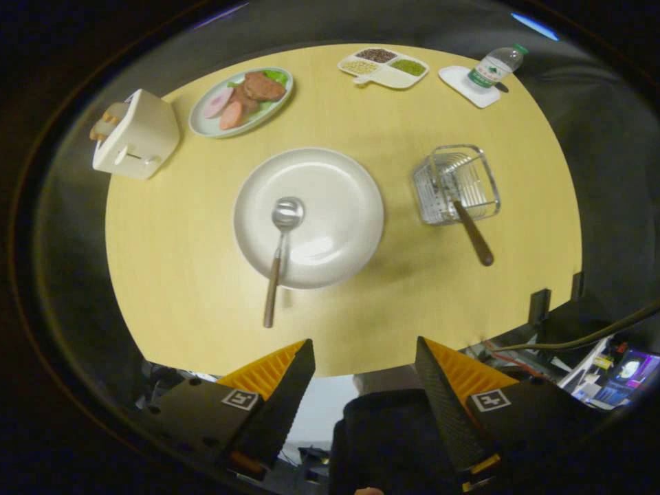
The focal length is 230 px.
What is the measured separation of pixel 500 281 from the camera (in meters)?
0.303

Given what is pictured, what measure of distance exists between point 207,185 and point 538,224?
2.018ft

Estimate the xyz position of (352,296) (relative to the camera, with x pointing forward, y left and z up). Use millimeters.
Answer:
(318, -31, -82)

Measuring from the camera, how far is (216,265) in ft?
1.084

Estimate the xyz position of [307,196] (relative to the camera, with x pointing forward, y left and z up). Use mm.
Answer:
(314, 34, 82)

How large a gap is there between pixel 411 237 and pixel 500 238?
16.7 centimetres

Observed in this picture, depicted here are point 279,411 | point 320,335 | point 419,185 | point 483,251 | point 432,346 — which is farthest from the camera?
point 320,335

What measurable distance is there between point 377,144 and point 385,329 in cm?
33.1

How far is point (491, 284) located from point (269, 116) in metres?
0.500

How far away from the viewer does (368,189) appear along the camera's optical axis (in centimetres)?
29.4

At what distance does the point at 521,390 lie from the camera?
0.047 metres

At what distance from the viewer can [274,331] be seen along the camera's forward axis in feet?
1.073

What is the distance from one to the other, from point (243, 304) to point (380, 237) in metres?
0.239

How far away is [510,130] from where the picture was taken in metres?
0.303

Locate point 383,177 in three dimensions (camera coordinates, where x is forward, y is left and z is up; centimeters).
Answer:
(31.5, -7.7, 12.2)

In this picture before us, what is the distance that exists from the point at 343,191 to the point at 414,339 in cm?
28.3

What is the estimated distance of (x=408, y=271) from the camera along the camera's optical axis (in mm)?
313

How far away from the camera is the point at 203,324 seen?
335mm

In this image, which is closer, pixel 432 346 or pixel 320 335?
pixel 432 346

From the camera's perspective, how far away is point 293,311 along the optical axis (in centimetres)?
32.5

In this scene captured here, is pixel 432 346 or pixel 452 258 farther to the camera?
pixel 452 258

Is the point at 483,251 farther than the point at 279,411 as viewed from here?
Yes

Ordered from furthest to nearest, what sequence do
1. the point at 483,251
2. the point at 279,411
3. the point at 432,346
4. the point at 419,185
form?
1. the point at 419,185
2. the point at 483,251
3. the point at 432,346
4. the point at 279,411
